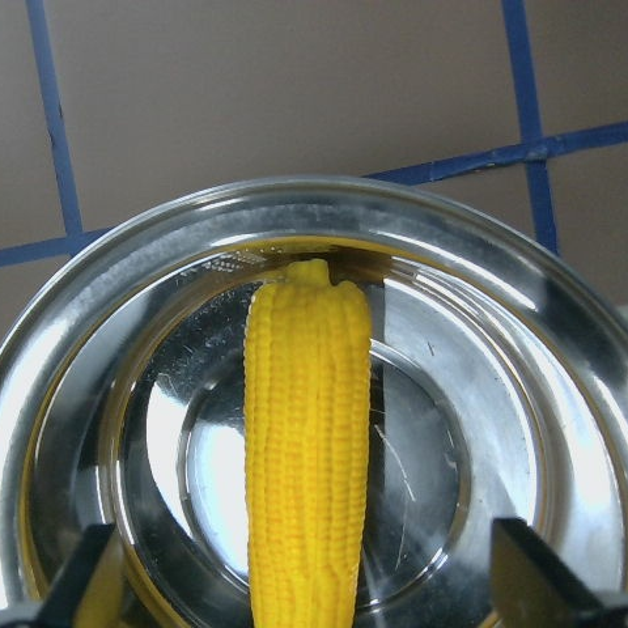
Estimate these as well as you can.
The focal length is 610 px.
> In tool terms, how much left/right and up/down until the tool tip points at the corn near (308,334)? (in mm) No need to be exact.
6 millimetres to the right, 44 millimetres up
> From the fingertips, how far forward (along the gripper axis) is the corn? (in mm) No need to be exact.
Approx. 67 millimetres
